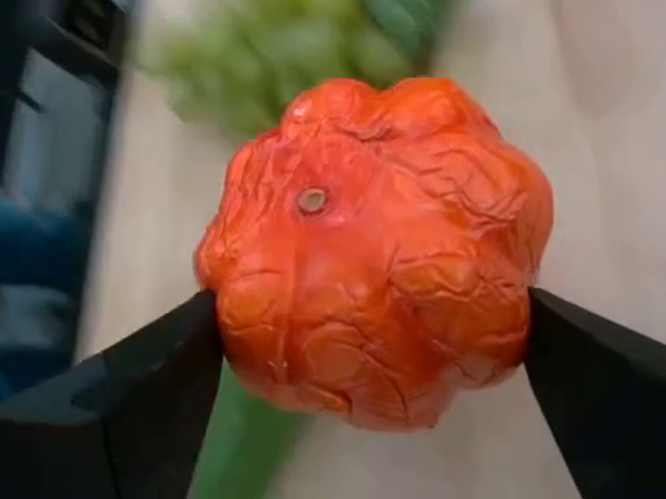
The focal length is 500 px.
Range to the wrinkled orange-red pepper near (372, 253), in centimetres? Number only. 9.1
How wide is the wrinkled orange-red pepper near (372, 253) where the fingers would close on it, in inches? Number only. 2.7
